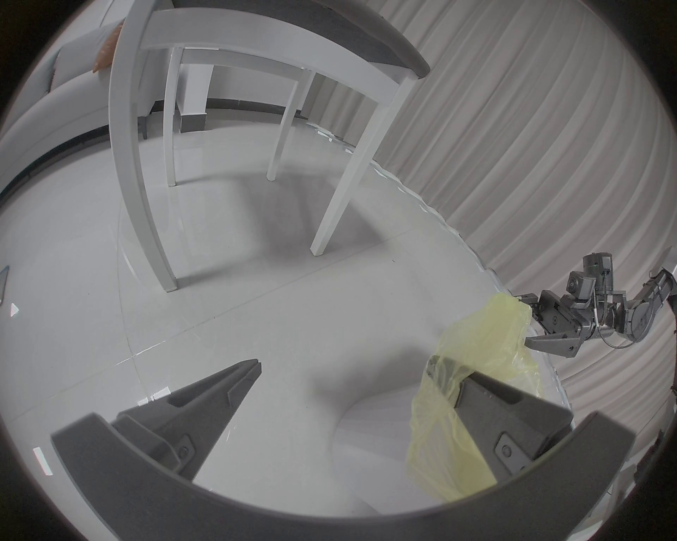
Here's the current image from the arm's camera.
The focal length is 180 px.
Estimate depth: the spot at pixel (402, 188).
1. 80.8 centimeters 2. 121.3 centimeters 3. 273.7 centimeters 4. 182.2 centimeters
2.

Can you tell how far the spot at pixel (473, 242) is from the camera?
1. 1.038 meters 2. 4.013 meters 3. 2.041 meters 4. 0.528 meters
1.

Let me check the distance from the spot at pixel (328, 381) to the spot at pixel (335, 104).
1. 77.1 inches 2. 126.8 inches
1.

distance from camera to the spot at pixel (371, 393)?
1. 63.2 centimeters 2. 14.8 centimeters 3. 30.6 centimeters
3.

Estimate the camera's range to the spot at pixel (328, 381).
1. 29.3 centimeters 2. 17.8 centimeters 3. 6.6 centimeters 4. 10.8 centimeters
1.

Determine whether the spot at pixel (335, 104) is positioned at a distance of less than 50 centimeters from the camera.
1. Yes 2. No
2.

